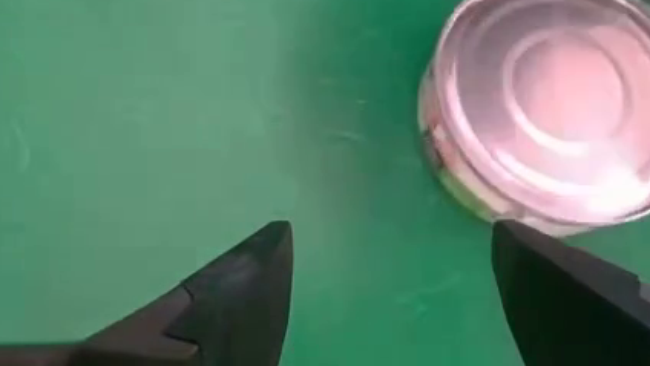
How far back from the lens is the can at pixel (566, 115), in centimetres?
14.7cm
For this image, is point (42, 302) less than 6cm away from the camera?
Nope
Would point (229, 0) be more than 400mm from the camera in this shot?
Nope
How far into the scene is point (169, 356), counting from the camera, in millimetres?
53mm
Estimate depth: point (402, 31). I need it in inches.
7.5in
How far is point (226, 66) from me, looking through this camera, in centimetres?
18.2cm
